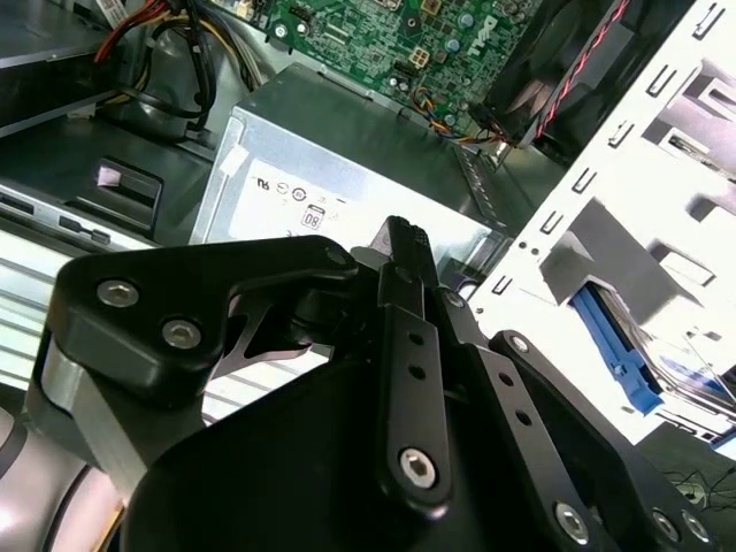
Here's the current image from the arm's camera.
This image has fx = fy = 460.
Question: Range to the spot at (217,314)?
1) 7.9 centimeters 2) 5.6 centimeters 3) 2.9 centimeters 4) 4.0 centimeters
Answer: 1)

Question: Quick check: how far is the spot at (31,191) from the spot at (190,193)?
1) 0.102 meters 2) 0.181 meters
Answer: 1)

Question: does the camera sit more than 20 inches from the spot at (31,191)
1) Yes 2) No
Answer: 2)

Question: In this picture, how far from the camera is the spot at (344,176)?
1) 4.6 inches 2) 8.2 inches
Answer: 2)

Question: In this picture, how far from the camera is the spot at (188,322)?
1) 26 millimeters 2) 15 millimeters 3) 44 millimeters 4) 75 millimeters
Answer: 4)

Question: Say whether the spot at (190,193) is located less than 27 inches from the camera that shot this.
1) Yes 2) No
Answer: 1)

